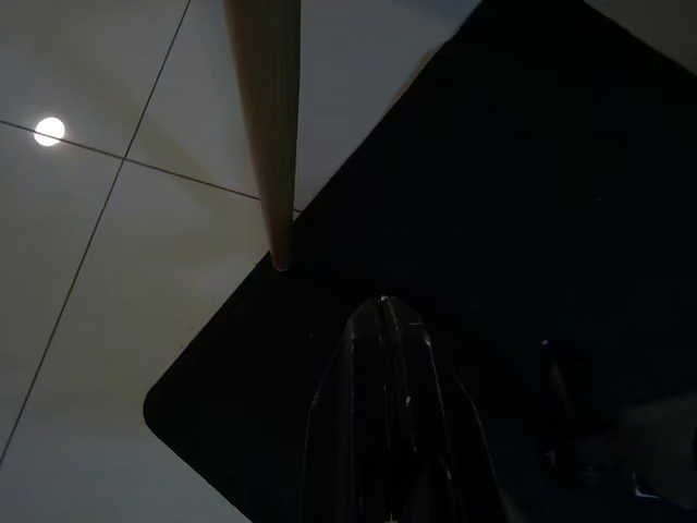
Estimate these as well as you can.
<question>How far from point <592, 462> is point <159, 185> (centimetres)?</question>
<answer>75.9 centimetres or so.</answer>
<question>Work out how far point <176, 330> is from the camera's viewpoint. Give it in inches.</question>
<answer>Close to 26.4 inches.</answer>
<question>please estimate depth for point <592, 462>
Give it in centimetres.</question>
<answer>It's 55.4 centimetres away.</answer>
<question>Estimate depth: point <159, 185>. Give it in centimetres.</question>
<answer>71.4 centimetres, roughly.</answer>
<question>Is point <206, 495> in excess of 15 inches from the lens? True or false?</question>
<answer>True.</answer>
